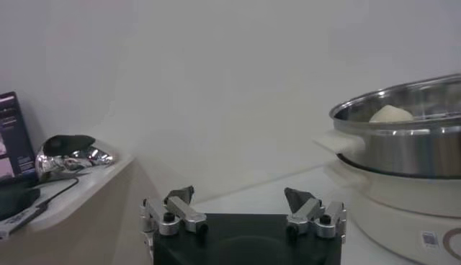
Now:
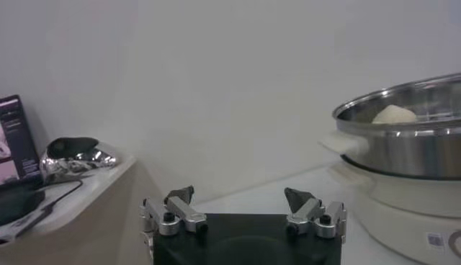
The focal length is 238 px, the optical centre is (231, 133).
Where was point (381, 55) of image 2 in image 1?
[378, 56]
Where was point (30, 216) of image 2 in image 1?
[25, 213]
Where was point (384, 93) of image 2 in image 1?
[381, 94]
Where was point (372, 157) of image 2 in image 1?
[367, 156]
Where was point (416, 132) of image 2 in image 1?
[412, 131]
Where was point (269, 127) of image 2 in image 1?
[266, 127]
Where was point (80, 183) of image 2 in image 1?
[76, 180]
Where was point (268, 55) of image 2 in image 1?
[266, 55]
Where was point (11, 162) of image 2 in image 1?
[7, 159]
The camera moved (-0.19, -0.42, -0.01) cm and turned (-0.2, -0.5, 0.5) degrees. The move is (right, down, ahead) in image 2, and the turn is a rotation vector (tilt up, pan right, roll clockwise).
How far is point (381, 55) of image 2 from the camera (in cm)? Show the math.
In image 1: (378, 56)
Lens distortion: small
With the camera's turn undone = (378, 56) rotated by (0.2, 0.5, -0.5) degrees = (380, 53)
Parallax in y = 53 − 55 = -2 px, too small to triangulate
Depth by eye ≈ 67.8 cm
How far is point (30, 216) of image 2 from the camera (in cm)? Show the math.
In image 1: (25, 213)
Lens distortion: small
With the camera's turn undone = (25, 213) rotated by (0.2, 0.5, -0.5) degrees = (30, 213)
Parallax in y = 213 − 216 = -3 px, too small to triangulate
Depth by eye ≈ 38.0 cm
